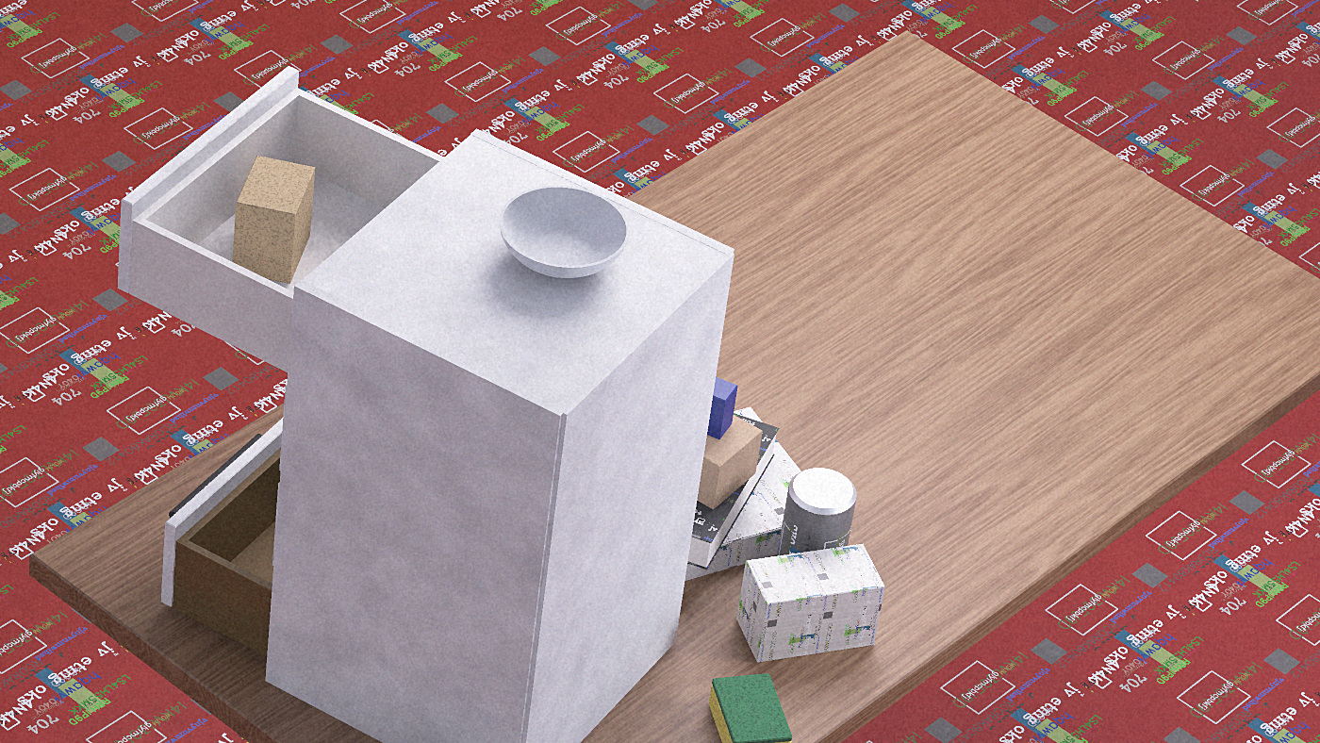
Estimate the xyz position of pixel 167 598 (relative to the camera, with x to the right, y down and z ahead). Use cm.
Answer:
(-46.5, 21.4, 434.8)

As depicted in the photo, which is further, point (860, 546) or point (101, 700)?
point (101, 700)

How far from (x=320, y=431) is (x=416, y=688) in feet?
0.898

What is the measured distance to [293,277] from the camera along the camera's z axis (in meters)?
4.189

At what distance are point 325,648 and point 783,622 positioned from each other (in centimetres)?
44.7

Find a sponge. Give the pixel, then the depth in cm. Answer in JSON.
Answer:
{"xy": [748, 710], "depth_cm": 429.9}

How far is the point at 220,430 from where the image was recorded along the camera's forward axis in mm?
5925

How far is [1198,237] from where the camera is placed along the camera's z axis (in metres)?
4.981

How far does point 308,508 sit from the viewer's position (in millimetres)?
4145

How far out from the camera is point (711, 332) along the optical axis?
13.564ft

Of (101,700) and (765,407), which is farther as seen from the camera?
(101,700)

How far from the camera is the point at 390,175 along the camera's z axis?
13.955ft

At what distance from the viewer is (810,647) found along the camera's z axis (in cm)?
440.7

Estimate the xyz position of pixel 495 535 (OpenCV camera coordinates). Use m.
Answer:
(-0.144, 0.143, 4.029)

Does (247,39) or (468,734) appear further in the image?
(247,39)

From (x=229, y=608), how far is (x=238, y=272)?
39.9 cm

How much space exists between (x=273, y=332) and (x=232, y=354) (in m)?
1.979

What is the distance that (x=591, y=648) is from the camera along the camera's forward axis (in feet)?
13.808
